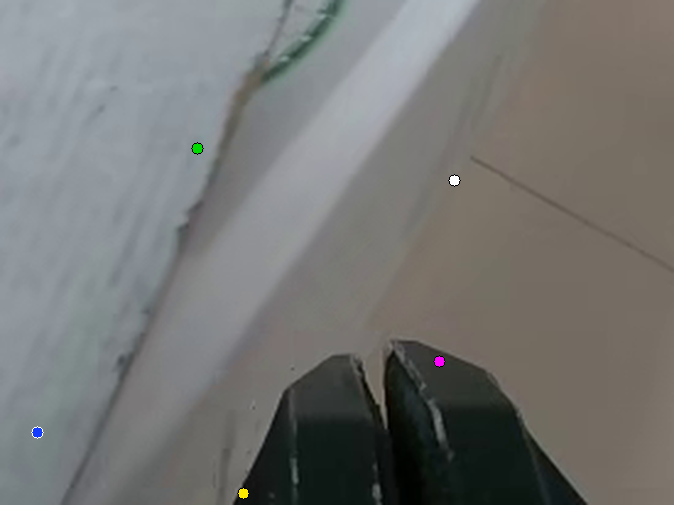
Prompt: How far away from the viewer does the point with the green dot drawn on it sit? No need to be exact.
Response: about 83 mm

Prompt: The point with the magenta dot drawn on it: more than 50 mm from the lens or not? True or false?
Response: true

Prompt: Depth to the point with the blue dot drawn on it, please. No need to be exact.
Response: about 80 mm

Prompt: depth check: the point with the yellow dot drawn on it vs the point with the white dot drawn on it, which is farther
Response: the point with the white dot drawn on it

